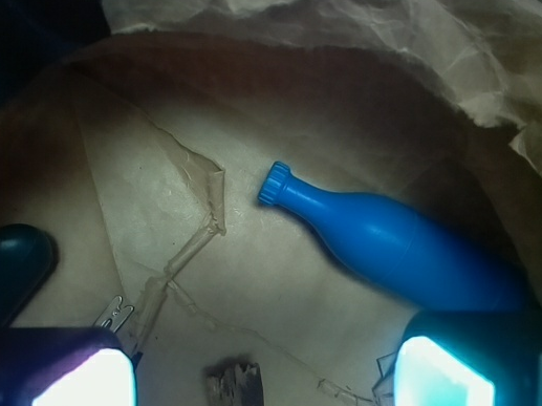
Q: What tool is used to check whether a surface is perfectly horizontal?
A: A spirit level
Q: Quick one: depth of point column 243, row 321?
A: 14.7 cm
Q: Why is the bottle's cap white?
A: The cap isn't white; it's blue, like the rest of the bottle.
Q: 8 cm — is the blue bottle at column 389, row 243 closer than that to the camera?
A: no
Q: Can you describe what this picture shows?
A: A toy-like plastic bottle lies on creased brown paper with a few small items around it, including a piece of what looks like rough wood, and two brightly glowing gripper tips show at the bottom.
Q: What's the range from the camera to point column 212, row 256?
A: 14.7 cm
